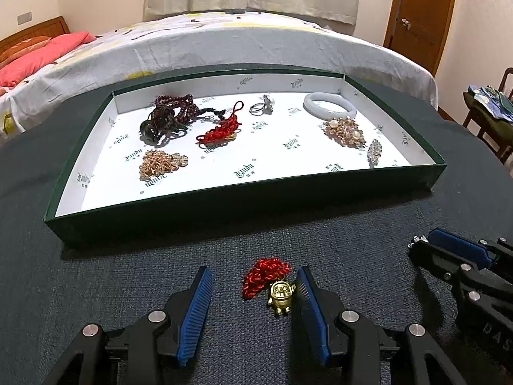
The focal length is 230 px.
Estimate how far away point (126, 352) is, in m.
0.063
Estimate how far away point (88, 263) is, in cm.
12.4
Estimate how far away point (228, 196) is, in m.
0.126
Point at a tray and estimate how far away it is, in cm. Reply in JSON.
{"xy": [216, 213], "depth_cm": 13.6}
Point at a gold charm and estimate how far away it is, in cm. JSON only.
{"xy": [282, 296], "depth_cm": 11.7}
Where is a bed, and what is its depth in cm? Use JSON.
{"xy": [216, 48], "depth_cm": 41.2}
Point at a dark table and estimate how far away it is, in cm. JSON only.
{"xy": [66, 273], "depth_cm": 11.7}
